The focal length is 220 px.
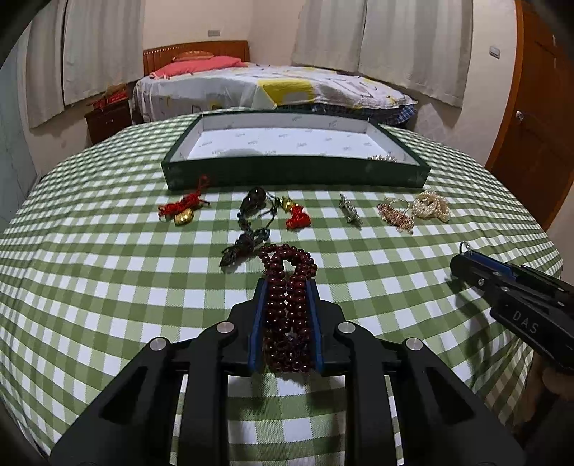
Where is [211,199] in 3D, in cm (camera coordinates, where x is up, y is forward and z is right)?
(3.2, 21.5, -7.7)

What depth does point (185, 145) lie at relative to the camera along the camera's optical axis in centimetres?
27.2

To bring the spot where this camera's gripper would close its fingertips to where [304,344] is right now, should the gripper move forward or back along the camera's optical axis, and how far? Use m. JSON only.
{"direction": "back", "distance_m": 0.027}

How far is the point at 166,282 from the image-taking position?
0.464 ft

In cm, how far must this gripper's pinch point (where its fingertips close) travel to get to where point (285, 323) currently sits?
2.6

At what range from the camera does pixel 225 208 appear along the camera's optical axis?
0.21m

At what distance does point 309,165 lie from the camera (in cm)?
22.5

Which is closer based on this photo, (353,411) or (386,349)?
(353,411)

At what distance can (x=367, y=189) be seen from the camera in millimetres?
248

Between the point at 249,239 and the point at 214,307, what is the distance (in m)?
0.06

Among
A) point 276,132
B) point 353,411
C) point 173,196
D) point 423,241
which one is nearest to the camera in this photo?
point 353,411

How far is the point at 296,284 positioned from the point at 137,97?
2.36 meters

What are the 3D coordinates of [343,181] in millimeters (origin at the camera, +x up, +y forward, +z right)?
(58, 247, 65)

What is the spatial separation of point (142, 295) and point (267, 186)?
16.5 cm

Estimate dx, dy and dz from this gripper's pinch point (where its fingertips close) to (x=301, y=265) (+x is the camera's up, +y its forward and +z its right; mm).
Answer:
(14, 3, 9)

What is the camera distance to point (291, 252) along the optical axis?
0.14 m

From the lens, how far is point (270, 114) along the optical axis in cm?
36.6

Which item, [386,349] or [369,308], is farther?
[369,308]

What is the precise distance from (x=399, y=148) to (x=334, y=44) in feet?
6.16

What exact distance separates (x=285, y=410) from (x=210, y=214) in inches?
6.76

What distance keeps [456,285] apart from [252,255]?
0.593 feet

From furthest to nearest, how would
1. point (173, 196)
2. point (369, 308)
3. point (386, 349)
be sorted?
1. point (173, 196)
2. point (369, 308)
3. point (386, 349)

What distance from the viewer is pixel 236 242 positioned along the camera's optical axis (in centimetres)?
16.3

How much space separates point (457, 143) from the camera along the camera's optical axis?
1.22 metres

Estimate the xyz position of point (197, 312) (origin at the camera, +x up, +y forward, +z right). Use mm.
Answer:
(-53, 129, -58)

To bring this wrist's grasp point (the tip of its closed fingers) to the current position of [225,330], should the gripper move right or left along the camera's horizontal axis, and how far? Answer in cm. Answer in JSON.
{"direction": "left", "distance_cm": 2.3}

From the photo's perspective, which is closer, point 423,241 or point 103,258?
point 103,258
